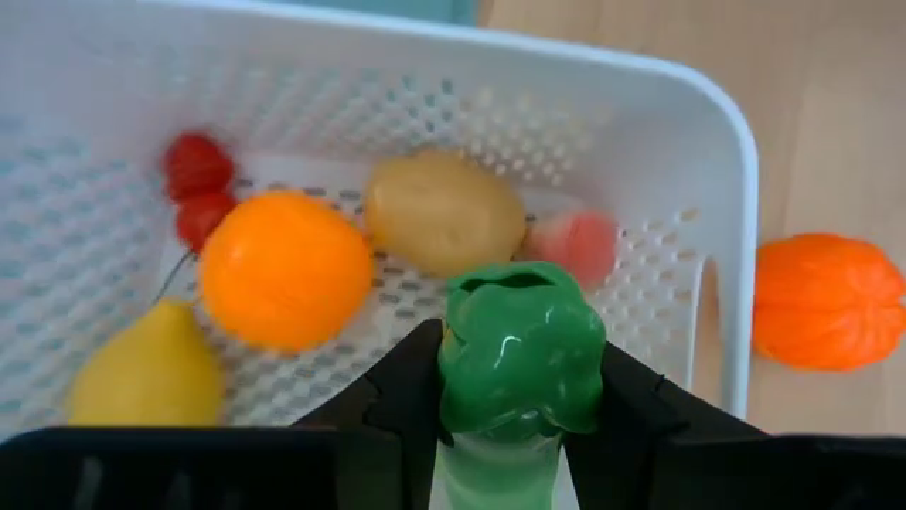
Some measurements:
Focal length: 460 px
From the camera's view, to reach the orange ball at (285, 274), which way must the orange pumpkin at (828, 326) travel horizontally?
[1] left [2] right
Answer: [1] left
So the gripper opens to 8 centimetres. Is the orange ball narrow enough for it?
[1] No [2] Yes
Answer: [2] Yes
